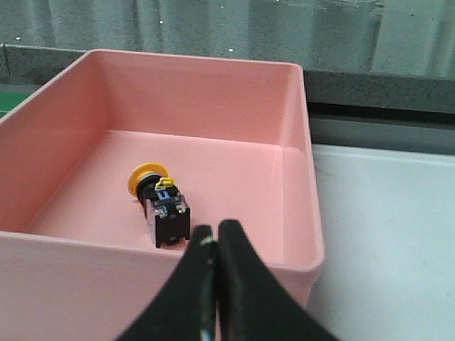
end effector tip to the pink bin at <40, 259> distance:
160 millimeters
